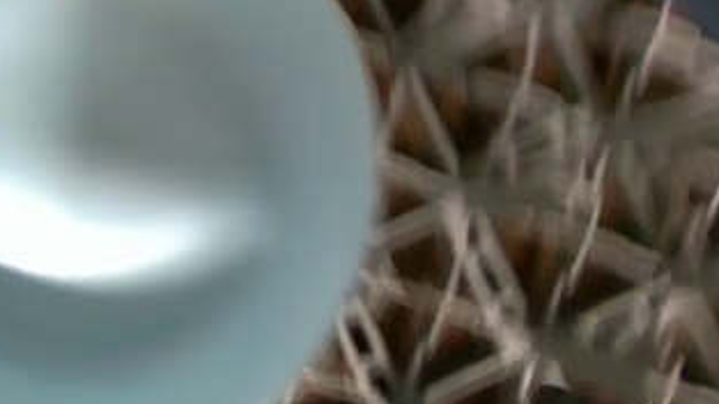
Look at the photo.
Say how far the spot at pixel (511,352) is from the spot at pixel (580,253).
[A] 2 centimeters [B] 4 centimeters [C] 8 centimeters [D] 17 centimeters
Answer: B
How distant is the spot at pixel (476,232) from the spot at pixel (683,329)?
[A] 8 centimeters [B] 4 centimeters
Answer: A
Tell me the distance from the viewpoint to the spot at pixel (570,49).
[A] 28 centimeters [B] 16 centimeters
Answer: A
From this vantage point, how far off is the spot at pixel (476,232)?
[A] 13 centimeters [B] 27 centimeters
Answer: B
For the log: distance between the spot at pixel (570,49) and the spot at pixel (405,51)?
[A] 6 centimeters [B] 4 centimeters [C] 2 centimeters [D] 10 centimeters
Answer: A
The spot at pixel (596,242) — depth?
[A] 113 centimeters [B] 14 centimeters [C] 56 centimeters [D] 27 centimeters
Answer: D
distance camera the spot at pixel (683,329)
[A] 45 centimeters [B] 17 centimeters [C] 28 centimeters
Answer: C
